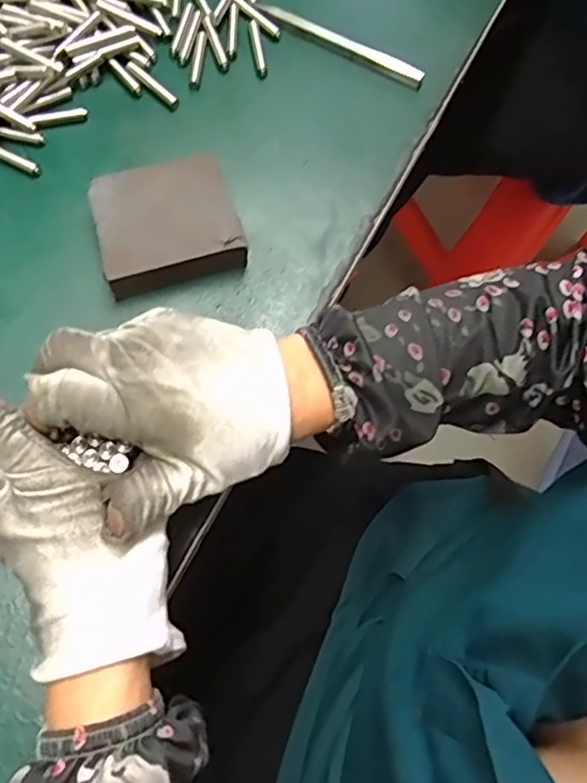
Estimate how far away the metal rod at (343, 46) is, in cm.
43.8
